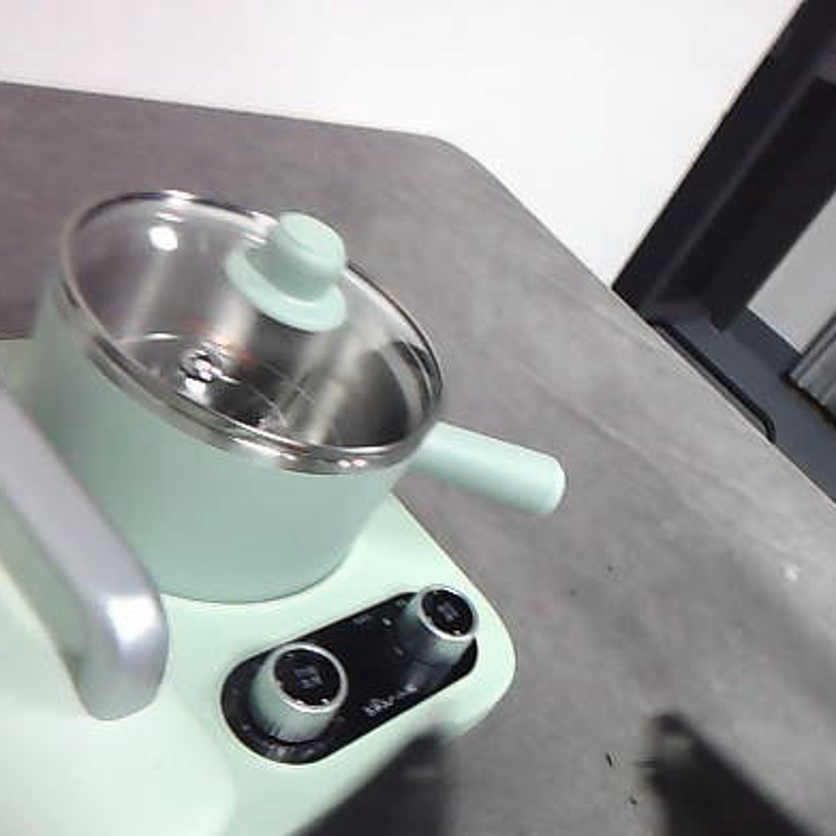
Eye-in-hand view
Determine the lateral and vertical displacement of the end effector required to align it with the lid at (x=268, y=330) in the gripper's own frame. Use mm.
left 112 mm, then up 5 mm
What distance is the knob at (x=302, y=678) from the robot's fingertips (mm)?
263 mm
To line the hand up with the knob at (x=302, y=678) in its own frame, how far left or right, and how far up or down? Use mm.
left 95 mm, then down 115 mm
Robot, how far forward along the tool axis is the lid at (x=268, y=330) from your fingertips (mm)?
276 mm
